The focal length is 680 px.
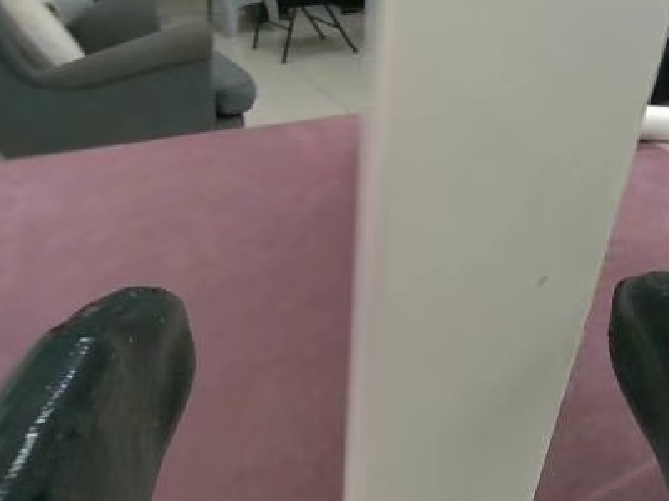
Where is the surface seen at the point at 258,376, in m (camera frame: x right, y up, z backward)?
(-0.037, -0.061, -0.329)

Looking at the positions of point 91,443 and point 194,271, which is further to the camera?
point 194,271

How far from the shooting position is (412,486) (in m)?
0.116

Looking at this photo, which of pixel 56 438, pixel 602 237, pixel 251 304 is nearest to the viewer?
pixel 56 438

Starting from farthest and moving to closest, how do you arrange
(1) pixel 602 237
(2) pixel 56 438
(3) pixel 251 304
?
1. (3) pixel 251 304
2. (1) pixel 602 237
3. (2) pixel 56 438

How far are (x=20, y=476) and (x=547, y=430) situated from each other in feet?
0.269

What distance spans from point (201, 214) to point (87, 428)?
0.424m

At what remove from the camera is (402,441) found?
0.360ft

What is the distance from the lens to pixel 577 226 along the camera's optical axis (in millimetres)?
93

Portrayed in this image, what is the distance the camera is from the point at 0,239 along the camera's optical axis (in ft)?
1.509

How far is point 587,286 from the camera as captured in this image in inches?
3.88

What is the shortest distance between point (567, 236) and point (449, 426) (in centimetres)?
3.6

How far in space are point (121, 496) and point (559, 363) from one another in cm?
6.6

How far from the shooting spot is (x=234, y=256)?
1.416ft

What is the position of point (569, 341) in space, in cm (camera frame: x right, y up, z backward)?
(3.6, -1.4, -10.3)

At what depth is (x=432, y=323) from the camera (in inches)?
3.87

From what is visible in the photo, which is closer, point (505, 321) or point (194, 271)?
point (505, 321)

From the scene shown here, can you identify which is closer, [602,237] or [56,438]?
[56,438]

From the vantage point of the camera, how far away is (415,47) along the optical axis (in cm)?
8.0

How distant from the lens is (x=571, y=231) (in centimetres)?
9.3

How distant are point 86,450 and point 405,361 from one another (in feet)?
0.163

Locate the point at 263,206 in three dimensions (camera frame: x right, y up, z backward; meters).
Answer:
(-0.051, 0.032, -0.493)

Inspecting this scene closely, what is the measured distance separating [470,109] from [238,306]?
31.1cm
